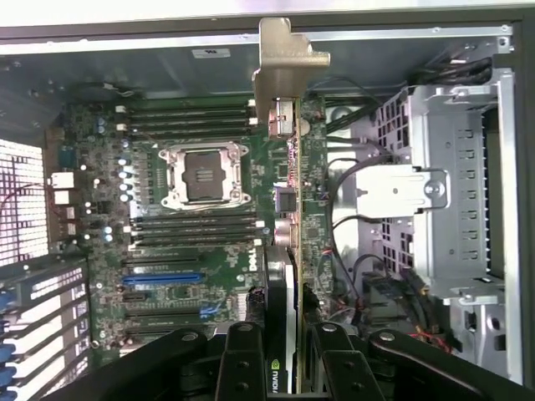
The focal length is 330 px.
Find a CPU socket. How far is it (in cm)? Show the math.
Position in the image: (203, 170)
Edge pixels: (167, 178), (241, 174)
Size in pixels = sqrt((241 - 167)^2 + (178 - 174)^2) = 74 px
Real size ≈ 8.4 cm
Depth = focal length * real size / size in pixels = 330 * 8.4 / 74 = 37.5 cm
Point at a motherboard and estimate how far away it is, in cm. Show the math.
Position in the image: (177, 198)
Edge pixels: (63, 235), (325, 221)
Size in pixels = sqrt((325 - 63)^2 + (235 - 221)^2) = 262 px
Real size ≈ 29.8 cm
Depth = focal length * real size / size in pixels = 330 * 29.8 / 262 = 37.5 cm
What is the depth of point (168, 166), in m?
0.376
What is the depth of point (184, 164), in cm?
37.6
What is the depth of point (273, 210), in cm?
38.3
